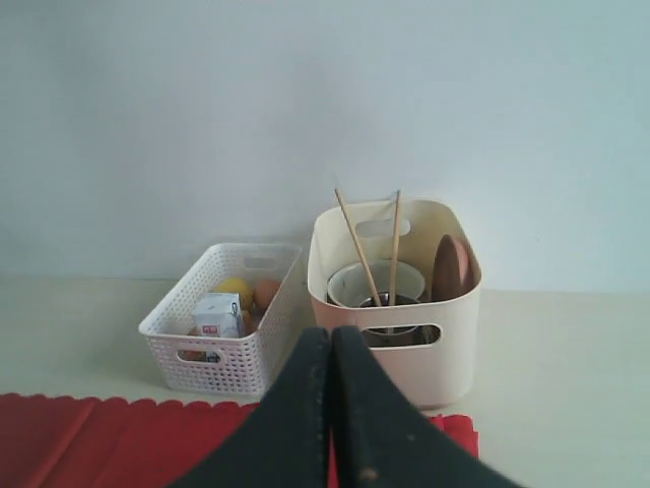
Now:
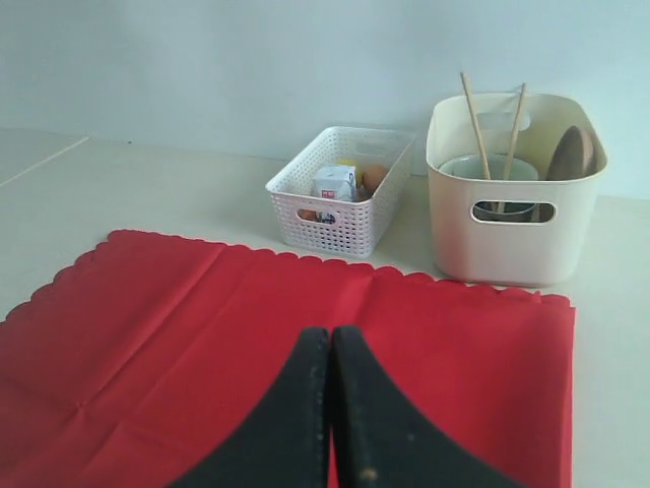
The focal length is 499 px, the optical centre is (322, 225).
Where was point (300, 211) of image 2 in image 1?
[180, 352]
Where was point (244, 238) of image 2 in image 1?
[120, 386]
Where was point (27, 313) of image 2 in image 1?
out of view
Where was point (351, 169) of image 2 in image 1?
[235, 297]
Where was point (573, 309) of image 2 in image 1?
[475, 434]
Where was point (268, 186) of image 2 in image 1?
[142, 326]
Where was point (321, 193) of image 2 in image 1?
[202, 329]
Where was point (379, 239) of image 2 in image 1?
[273, 368]
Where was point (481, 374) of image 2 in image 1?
out of view
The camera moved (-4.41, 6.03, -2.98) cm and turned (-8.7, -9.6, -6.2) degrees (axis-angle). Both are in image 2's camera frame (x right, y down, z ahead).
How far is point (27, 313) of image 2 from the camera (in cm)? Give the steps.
Same point in image 1: out of view, so can't triangulate
Estimated depth: about 61.8 cm
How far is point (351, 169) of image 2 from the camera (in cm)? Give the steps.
Same point in image 1: (235, 297)
Lens distortion: small
With the camera's turn undone = (235, 297) rotated by (8.7, 9.6, 6.2) degrees = (317, 215)
Shift in y = 215 - 169 = 46 px
Pixels from centre = 215 - 225 = -10 px
Depth = (focal length * move down - pixels from centre * move ahead) / shift = (499 * 6.03 - (-10) * (-2.98)) / 46 = (3008.97 - 29.8) / 46 = 2979.17 / 46 = 64.8 cm
